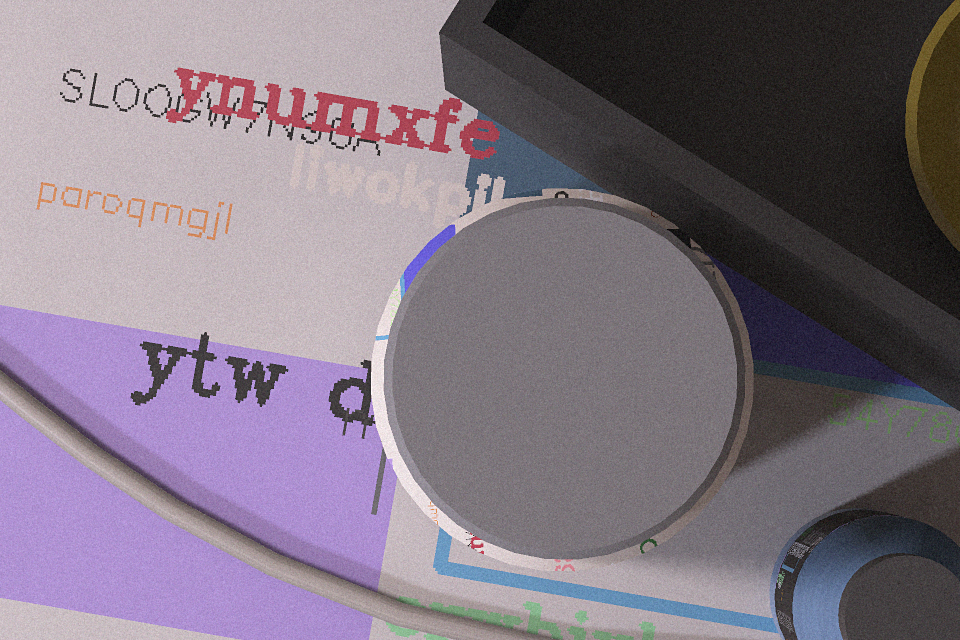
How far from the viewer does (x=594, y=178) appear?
0.79m

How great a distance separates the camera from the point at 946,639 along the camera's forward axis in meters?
0.70

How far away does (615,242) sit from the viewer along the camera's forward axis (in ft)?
2.17

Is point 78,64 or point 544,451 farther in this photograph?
point 78,64

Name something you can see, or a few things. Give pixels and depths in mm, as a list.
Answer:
- jar (562, 379): 662 mm

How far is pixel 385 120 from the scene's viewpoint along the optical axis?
0.81m

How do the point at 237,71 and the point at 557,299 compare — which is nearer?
the point at 557,299

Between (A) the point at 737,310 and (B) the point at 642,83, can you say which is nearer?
(A) the point at 737,310

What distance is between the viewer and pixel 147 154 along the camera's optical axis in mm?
805

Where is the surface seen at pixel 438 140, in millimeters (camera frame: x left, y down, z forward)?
(11, -48, 805)

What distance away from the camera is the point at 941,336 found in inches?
26.89

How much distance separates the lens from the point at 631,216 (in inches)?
26.14

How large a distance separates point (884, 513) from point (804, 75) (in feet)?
0.41

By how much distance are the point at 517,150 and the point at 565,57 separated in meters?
0.03

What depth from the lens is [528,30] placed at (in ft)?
2.63

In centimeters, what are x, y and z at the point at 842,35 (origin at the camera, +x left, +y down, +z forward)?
(-9.7, -7.6, 80.3)
